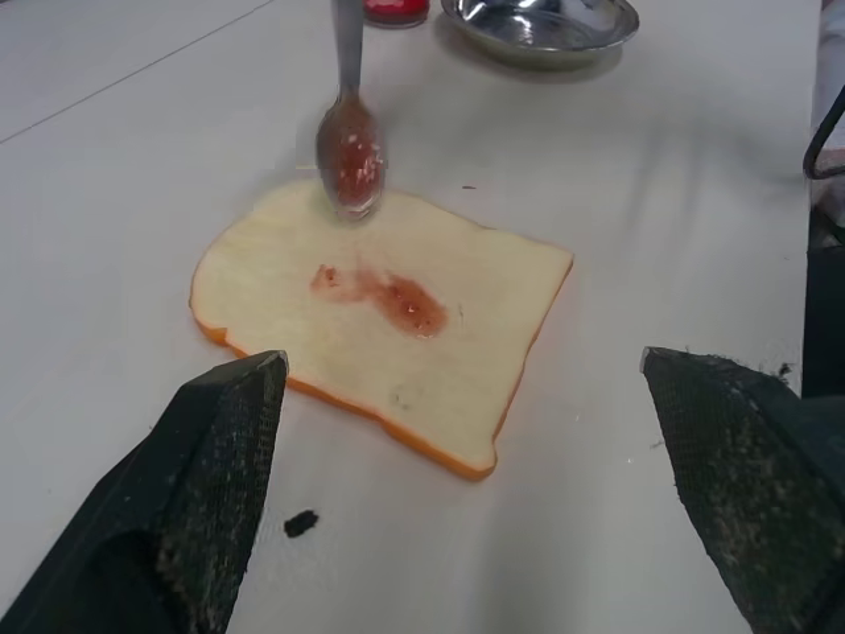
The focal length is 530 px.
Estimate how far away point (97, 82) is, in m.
0.313
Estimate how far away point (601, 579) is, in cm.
15.5
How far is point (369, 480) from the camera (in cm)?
17.2
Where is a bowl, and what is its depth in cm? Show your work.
Position in the image: (530, 33)
Edge pixels: (465, 35), (633, 35)
Size in pixels = 633 - 465 = 168 px
Actual size ≈ 11.3 cm
Distance = focal length * actual size / size in pixels = 530 * 11.3 / 168 = 35.6 cm
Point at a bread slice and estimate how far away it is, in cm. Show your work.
Position in the image: (405, 313)
Edge pixels: (212, 247), (523, 367)
Size in pixels = sqrt((523 - 212)^2 + (367 - 247)^2) = 333 px
Actual size ≈ 13.6 cm
Distance = focal length * actual size / size in pixels = 530 * 13.6 / 333 = 21.6 cm
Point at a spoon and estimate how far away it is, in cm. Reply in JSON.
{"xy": [350, 155], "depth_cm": 20.7}
